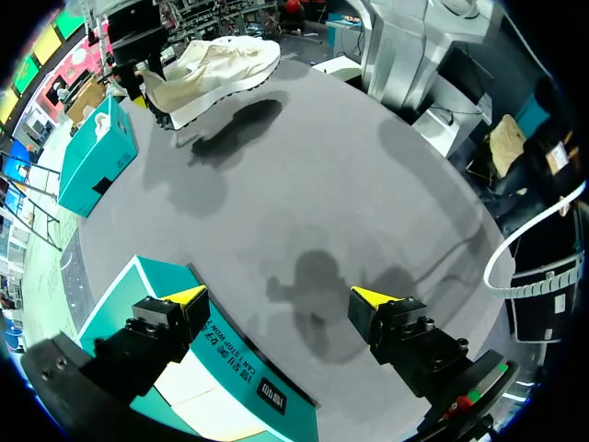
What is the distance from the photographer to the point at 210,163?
1.290 ft

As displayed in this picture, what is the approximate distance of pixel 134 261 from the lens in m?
0.190

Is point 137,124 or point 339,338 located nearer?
point 339,338

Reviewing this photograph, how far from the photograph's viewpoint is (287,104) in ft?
1.426

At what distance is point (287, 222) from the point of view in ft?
1.123

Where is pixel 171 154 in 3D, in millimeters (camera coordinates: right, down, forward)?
(-298, -170, 414)

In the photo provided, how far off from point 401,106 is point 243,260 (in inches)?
35.50

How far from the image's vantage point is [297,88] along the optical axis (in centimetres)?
45.5

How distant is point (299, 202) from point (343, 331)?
0.241m

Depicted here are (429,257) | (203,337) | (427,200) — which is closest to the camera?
(203,337)

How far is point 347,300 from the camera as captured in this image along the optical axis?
295mm

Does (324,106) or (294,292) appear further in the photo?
(324,106)

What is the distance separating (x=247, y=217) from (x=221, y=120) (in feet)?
0.933

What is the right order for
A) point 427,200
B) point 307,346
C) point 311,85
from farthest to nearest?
point 311,85 > point 427,200 > point 307,346

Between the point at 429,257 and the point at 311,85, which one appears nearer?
the point at 429,257

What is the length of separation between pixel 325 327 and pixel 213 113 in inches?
22.07

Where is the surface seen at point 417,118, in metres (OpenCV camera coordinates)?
(0.629, -0.498, 0.697)

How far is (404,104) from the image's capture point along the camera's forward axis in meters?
0.652

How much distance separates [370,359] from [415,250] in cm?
22.0

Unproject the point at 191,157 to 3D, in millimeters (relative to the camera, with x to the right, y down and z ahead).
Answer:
(-228, -150, 404)

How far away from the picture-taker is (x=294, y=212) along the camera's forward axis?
34.7 cm

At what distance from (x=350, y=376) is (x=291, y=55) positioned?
2.753 meters

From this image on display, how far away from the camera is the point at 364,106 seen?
423 mm
